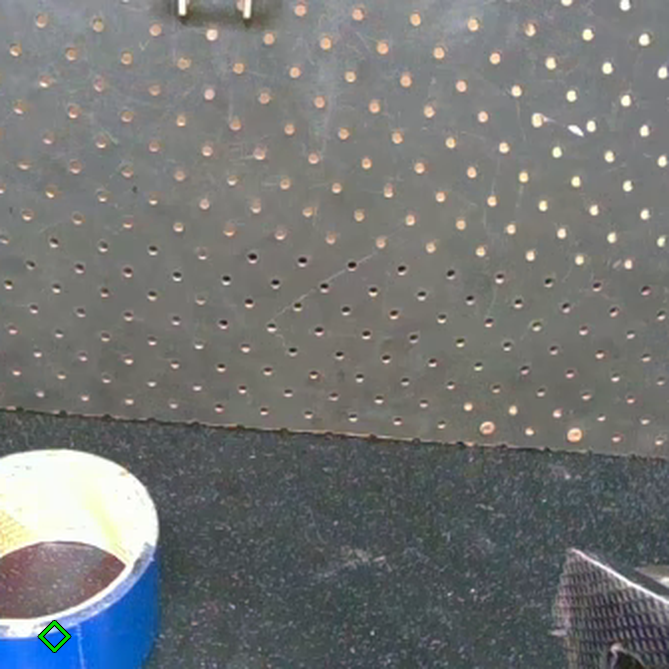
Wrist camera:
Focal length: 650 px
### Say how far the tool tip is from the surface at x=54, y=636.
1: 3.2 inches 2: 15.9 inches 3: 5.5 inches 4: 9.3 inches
3: 5.5 inches

